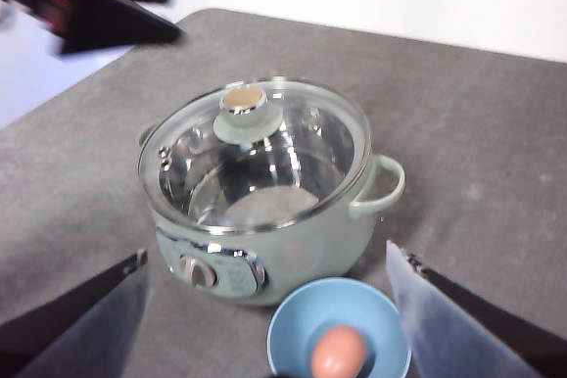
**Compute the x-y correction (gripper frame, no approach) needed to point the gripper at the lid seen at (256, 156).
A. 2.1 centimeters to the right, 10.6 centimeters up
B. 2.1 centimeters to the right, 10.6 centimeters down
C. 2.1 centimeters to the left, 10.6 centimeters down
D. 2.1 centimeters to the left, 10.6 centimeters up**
C. 2.1 centimeters to the left, 10.6 centimeters down

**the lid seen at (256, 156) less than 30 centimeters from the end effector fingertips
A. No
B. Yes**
A. No

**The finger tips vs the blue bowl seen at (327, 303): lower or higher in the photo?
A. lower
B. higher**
B. higher

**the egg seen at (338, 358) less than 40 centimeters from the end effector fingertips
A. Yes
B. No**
A. Yes

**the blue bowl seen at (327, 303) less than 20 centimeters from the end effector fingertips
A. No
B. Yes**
A. No

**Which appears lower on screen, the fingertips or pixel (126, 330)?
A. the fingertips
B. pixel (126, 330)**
B. pixel (126, 330)

